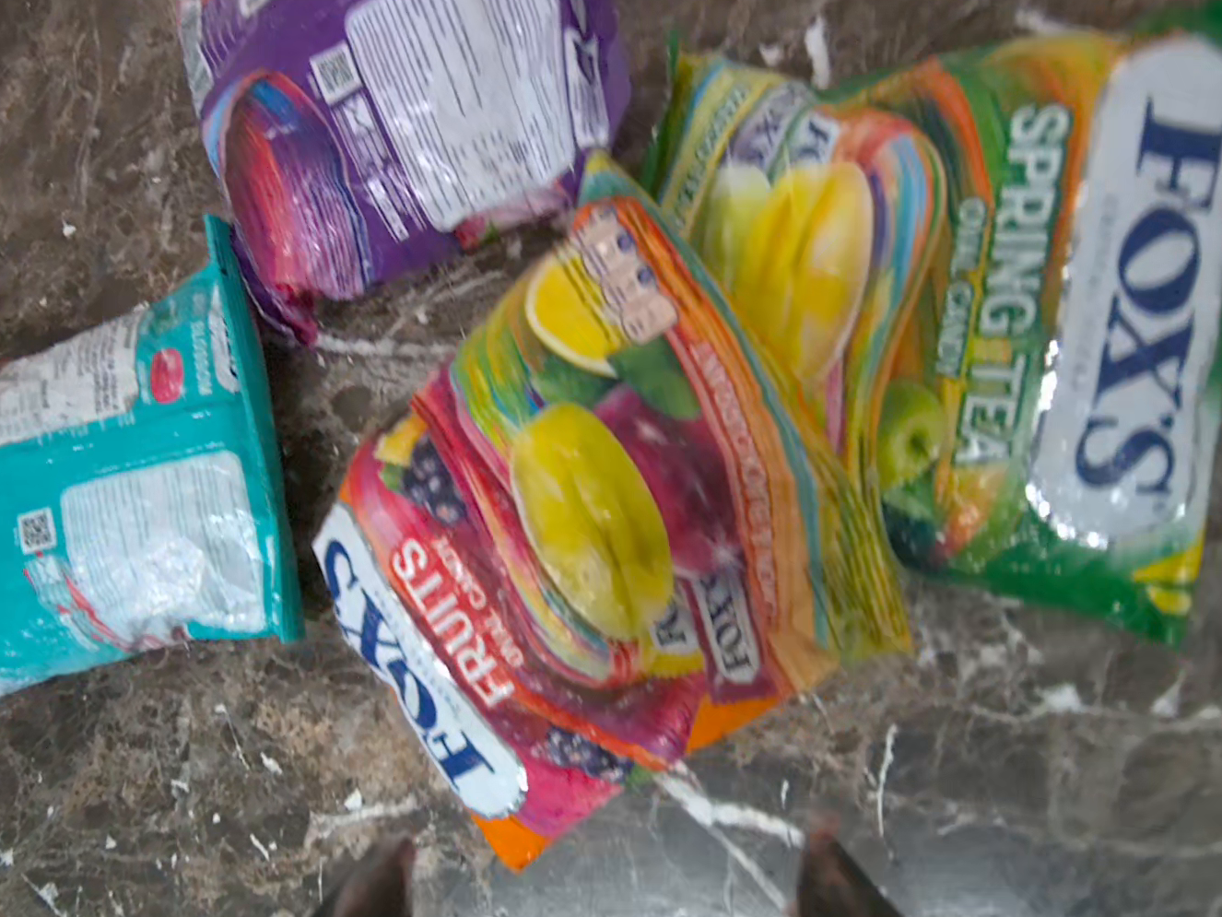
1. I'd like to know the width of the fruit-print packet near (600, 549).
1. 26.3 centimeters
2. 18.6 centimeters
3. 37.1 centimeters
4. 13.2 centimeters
4
